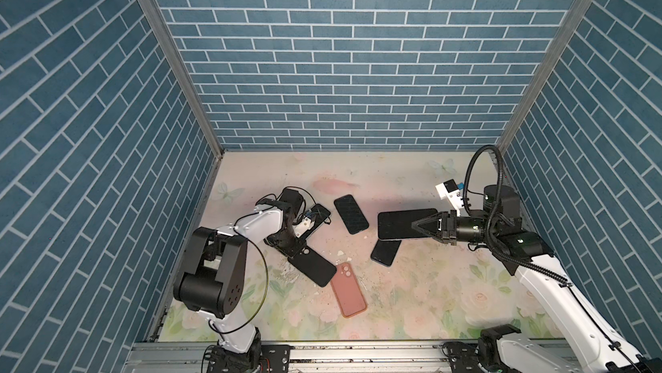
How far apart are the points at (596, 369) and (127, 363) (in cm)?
99.1
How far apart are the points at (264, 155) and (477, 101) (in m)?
0.861
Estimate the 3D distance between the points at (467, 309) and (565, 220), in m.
0.412
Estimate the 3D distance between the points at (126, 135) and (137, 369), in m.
0.591
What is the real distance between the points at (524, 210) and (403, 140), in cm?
53.2
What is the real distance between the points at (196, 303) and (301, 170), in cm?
73.4
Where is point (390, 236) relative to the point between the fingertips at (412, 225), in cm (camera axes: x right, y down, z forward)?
-5.1, 2.8, 0.7
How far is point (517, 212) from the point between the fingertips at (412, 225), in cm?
22.3
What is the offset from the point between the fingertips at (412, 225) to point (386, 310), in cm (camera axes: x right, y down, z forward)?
-4.5, 26.1, 13.1
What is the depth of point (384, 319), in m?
0.822
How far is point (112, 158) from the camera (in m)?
0.704
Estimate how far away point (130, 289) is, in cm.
75.9
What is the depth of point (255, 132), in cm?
120.4
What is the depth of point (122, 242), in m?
0.739
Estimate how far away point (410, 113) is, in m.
1.128
